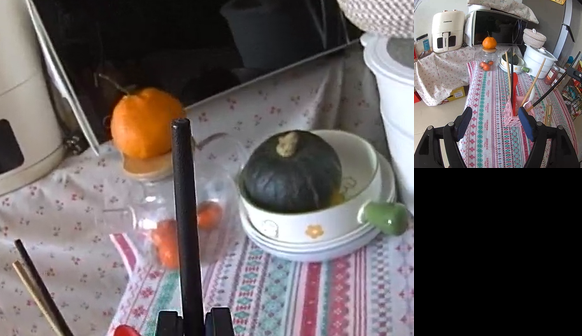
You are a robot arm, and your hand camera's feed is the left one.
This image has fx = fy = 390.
[request] Camera distance of the surface at x=23, y=66? A rough figure will do.
[reply] Somewhere near 25 in.
[request] How far is the surface at x=274, y=258 from me, looking through this camera? A rough figure will do.
[reply] Around 20 in.
[request] Work out whether the surface at x=207, y=264 or the surface at x=341, y=48 is the more distant one.
[reply] The surface at x=341, y=48 is the more distant one.
[request] Estimate the distance from the camera to the surface at x=210, y=5. A rough figure will do.
[reply] 23 in or so.
[request] Range to the surface at x=387, y=75? A rough figure will do.
[reply] Estimated at 16 in.
[request] Along the viewing direction, how far away is the surface at x=21, y=100? A rough figure will do.
[reply] Roughly 25 in.
[request] How far does the surface at x=21, y=100 sit from the surface at x=274, y=258? A rough figure will do.
[reply] It's about 16 in.
